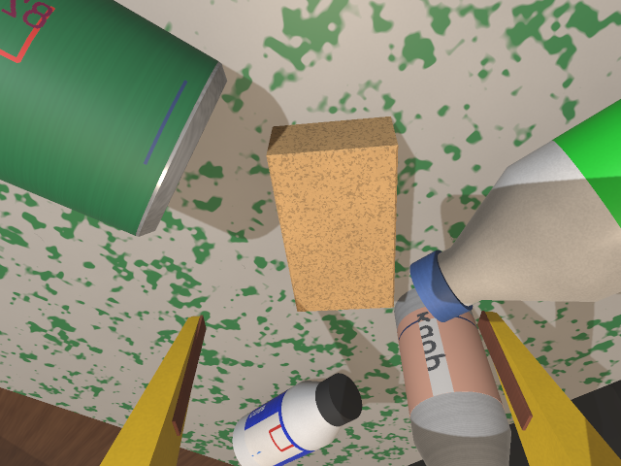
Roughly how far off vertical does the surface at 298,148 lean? 1°
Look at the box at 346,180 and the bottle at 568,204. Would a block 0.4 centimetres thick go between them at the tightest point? yes
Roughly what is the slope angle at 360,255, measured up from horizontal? 0°
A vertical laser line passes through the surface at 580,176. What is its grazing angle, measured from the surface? 20°
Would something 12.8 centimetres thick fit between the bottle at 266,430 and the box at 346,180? no
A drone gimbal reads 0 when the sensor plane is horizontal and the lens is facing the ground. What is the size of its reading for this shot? 40°
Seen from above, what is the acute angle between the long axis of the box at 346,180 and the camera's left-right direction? 84°
